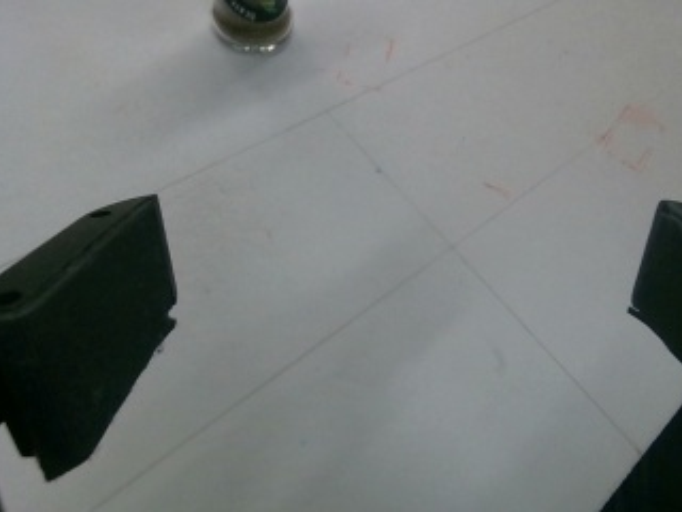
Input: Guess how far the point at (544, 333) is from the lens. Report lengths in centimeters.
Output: 18.4 centimeters
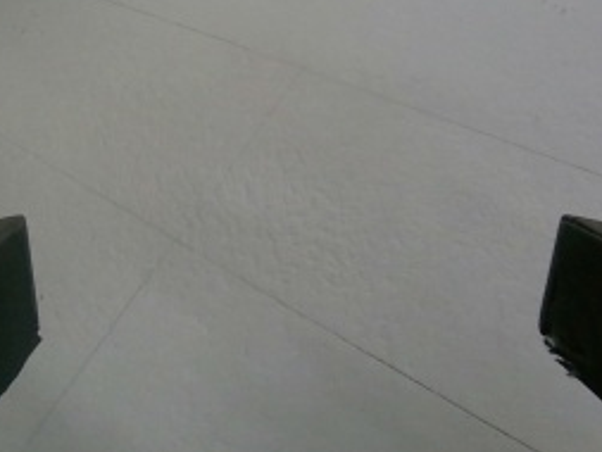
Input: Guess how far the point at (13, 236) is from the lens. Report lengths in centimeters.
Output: 7.6 centimeters
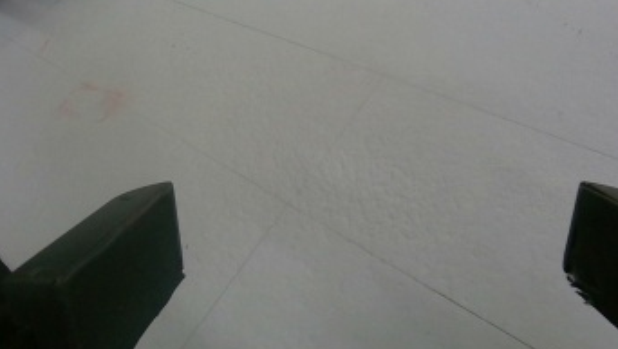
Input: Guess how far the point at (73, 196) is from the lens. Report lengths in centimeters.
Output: 23.8 centimeters
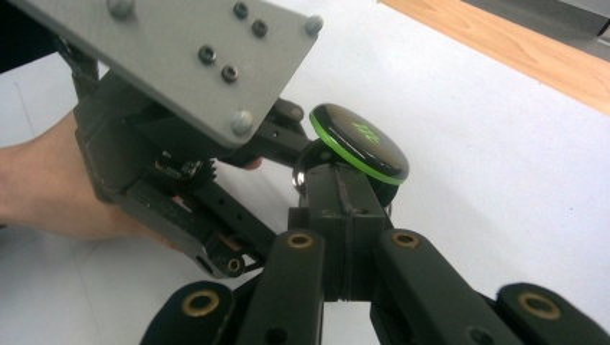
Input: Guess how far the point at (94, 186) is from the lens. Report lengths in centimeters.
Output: 9.9 centimeters
